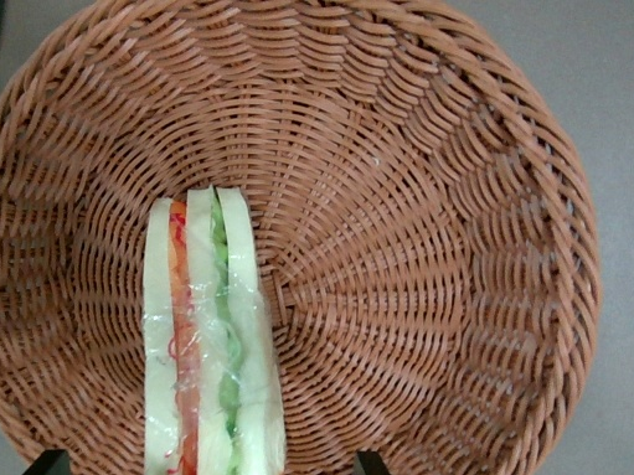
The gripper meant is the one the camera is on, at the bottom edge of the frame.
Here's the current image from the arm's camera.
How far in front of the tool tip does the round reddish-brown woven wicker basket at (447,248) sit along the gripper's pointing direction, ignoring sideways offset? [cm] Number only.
8.3
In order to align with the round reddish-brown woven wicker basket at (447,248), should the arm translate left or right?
right
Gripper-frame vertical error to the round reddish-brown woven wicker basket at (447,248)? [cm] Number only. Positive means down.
-6.7
